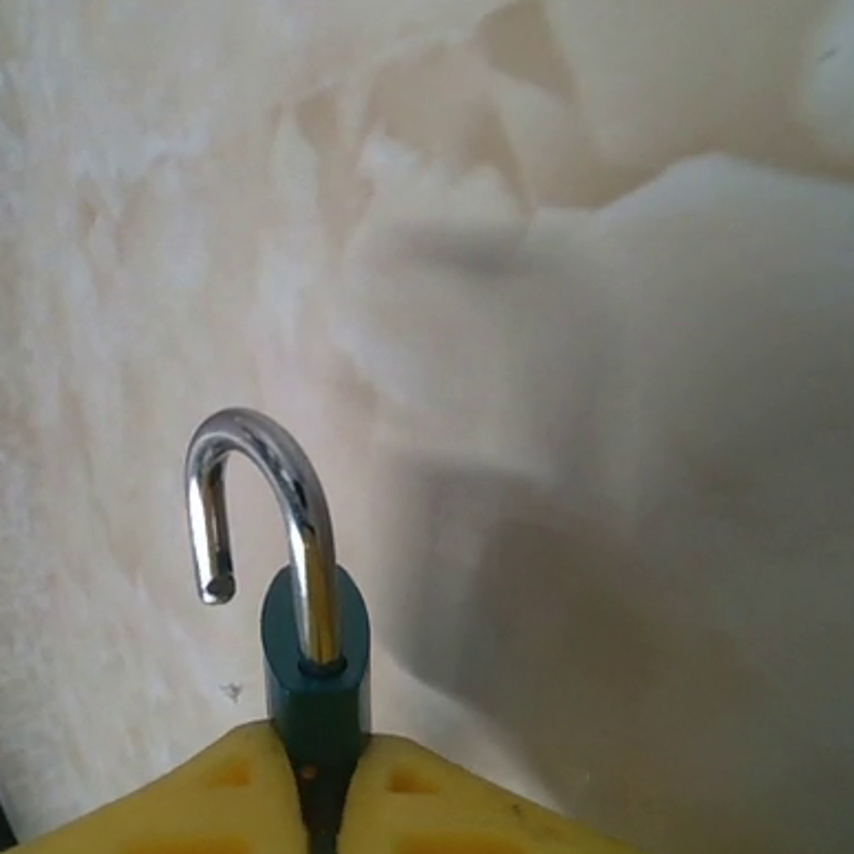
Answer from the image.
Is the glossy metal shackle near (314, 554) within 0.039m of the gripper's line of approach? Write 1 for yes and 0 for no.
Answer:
1
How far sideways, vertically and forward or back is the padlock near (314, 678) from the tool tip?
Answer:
Left by 0.001m, up by 0.015m and back by 0.001m
